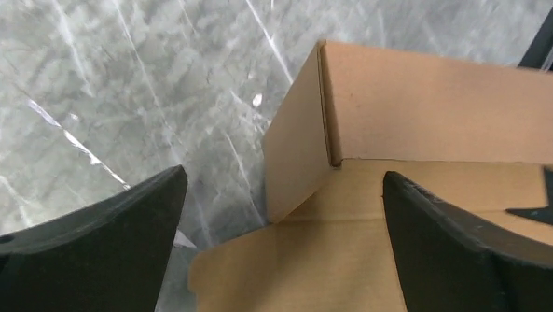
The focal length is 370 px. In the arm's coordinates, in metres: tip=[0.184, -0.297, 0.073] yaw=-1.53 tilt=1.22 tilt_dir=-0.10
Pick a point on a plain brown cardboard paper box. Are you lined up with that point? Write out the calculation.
Plain brown cardboard paper box: at (305, 286)
Going straight down, the gripper lands at: (250, 198)
Error right in the image: about 0.031 m
Error up in the image: about -0.046 m
Image right, in the arm's axes = (cos(yaw), sin(yaw)) = (cos(-1.53), sin(-1.53)) = (0.041, -0.999)
Image up, in the arm's axes = (-sin(yaw), cos(yaw)) = (0.999, 0.041)
Move = error right * image right + error up * image up = 0.031 * (0.041, -0.999) + (-0.046) * (0.999, 0.041) = (-0.045, -0.033) m
Goal = tip + move = (0.184, -0.297) + (-0.045, -0.033) = (0.139, -0.330) m
Length of the move = sqrt((-0.045)^2 + (-0.033)^2) = 0.056 m
Lined up (within 0.02 m)? 0.056 >= 0.02, so no
